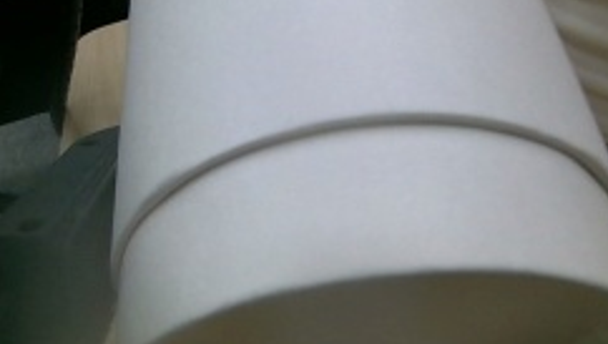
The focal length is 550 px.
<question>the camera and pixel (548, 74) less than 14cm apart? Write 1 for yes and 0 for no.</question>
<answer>1</answer>
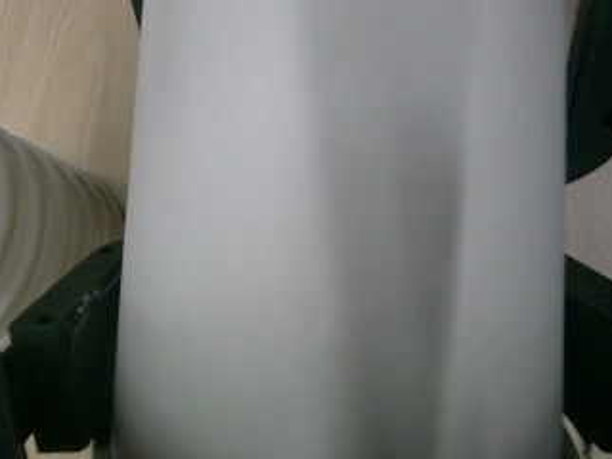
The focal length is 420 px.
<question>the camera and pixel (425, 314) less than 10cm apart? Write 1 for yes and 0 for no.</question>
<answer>1</answer>
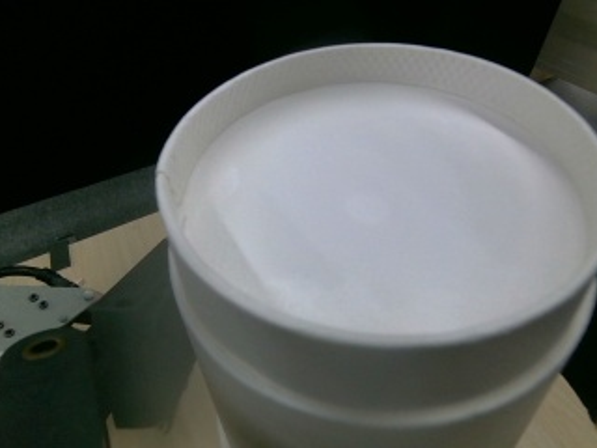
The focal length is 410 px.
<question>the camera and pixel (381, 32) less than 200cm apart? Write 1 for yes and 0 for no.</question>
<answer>1</answer>
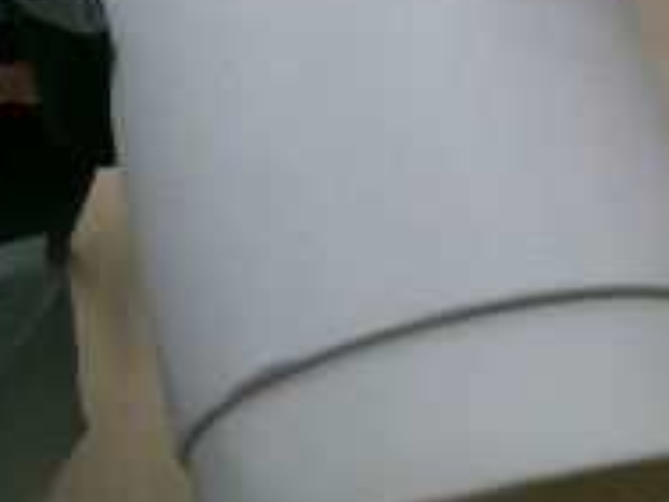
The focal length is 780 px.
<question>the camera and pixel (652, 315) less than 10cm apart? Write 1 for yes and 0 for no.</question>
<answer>1</answer>
